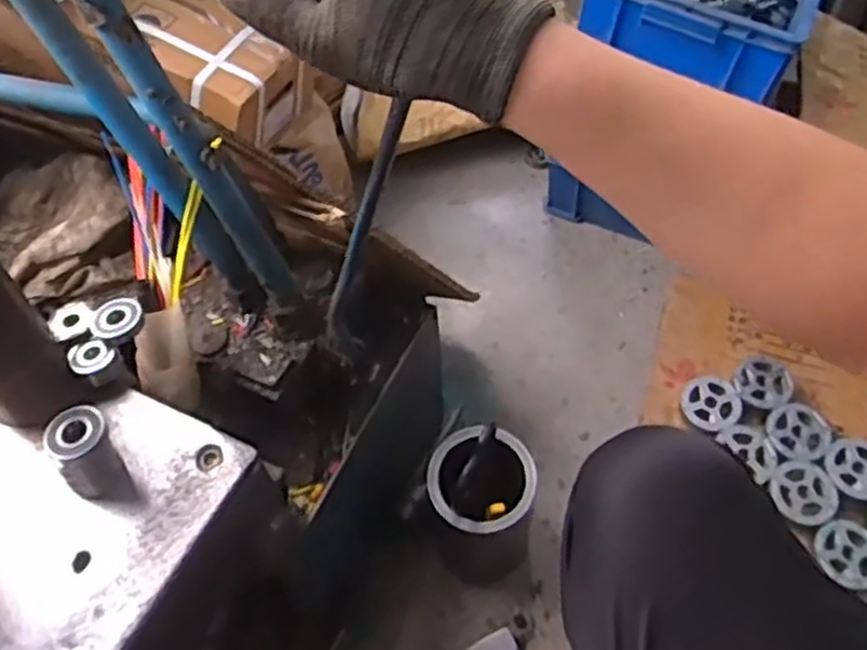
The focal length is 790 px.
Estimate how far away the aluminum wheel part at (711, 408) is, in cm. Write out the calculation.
Endpoints: (680, 405), (743, 405)
Physical size ≈ 8.6 cm
Size in the image = 743 - 680 = 63 px
Depth = focal length * physical size / size in the image = 790 * 8.6 / 63 = 107.8 cm
